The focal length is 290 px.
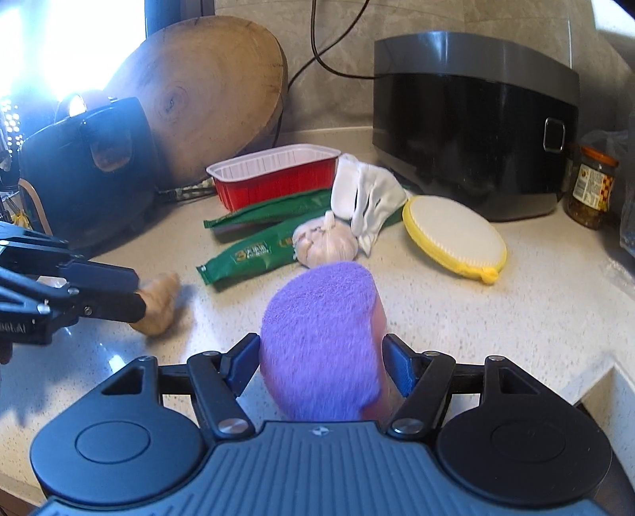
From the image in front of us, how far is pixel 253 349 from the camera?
0.125m

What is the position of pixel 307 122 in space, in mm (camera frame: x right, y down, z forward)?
(-22, -301, 548)

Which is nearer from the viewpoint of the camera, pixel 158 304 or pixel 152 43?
pixel 158 304

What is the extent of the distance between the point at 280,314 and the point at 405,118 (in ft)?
1.075

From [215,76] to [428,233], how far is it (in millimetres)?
405

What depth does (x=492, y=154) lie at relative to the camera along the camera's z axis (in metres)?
0.265

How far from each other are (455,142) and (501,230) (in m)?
0.114

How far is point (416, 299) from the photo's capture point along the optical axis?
0.714ft

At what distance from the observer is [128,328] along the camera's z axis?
8.08 inches

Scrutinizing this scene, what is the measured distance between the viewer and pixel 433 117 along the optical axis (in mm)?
294

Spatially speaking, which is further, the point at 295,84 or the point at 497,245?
the point at 295,84

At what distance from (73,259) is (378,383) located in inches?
7.87

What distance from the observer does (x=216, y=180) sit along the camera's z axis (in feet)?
1.118

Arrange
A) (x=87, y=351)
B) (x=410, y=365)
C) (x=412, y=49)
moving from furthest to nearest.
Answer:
(x=412, y=49), (x=87, y=351), (x=410, y=365)

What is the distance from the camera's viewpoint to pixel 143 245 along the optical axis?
1.054 feet

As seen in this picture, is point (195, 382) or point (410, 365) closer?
point (195, 382)

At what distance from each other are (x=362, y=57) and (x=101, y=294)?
60.6 cm

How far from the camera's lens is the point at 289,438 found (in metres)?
0.054

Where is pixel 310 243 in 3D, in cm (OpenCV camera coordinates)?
(-0.6, -2.4, 24.6)

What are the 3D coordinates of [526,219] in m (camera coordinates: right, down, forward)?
(0.274, -0.070, 0.319)

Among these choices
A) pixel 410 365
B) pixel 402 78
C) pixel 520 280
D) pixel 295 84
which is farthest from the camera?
pixel 295 84

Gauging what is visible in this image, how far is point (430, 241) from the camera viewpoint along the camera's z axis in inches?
9.46

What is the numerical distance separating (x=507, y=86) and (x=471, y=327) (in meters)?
0.246
